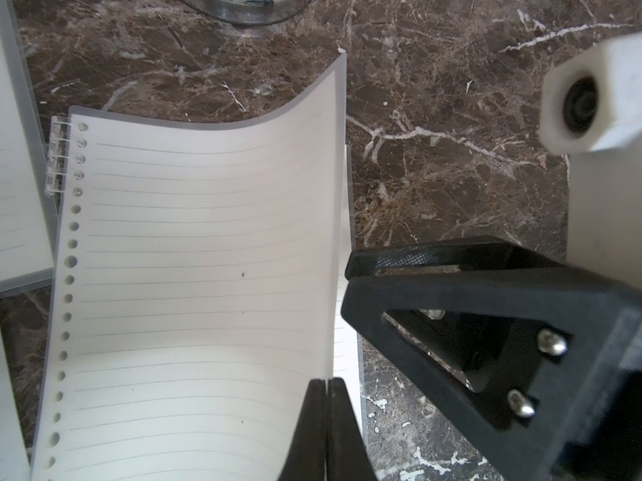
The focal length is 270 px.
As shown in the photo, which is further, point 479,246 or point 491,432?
point 479,246

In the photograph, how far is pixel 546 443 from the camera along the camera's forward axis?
0.08 m

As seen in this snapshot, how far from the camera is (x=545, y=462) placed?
0.08 m

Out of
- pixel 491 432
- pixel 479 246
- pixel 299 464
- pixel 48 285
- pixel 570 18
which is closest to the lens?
pixel 299 464

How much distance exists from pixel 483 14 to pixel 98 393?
45.6cm

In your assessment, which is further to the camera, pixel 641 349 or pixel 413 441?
pixel 413 441

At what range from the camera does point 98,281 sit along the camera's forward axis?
16.1 cm

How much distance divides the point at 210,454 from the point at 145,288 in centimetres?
10.2

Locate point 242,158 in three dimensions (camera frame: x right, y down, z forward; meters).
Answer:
(-0.056, -0.055, 0.197)

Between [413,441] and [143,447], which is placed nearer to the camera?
[143,447]

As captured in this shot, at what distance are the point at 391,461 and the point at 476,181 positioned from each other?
0.757 ft

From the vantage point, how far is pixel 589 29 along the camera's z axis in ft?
1.14

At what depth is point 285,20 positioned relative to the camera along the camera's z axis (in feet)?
0.73

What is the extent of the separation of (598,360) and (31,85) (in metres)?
0.29

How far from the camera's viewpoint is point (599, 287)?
3.00 inches

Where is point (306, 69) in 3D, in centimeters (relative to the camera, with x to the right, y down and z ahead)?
(-1.2, -13.1, 22.3)

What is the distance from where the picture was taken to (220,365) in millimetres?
173

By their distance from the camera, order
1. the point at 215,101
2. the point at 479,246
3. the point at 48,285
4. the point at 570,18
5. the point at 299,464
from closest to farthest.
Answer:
the point at 299,464, the point at 479,246, the point at 48,285, the point at 215,101, the point at 570,18

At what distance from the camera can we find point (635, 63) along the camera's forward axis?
0.08 meters

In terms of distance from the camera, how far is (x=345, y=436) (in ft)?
0.22

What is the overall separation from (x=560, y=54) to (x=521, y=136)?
137 millimetres

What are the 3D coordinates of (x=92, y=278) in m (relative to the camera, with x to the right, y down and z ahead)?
(-0.133, 0.021, 0.161)
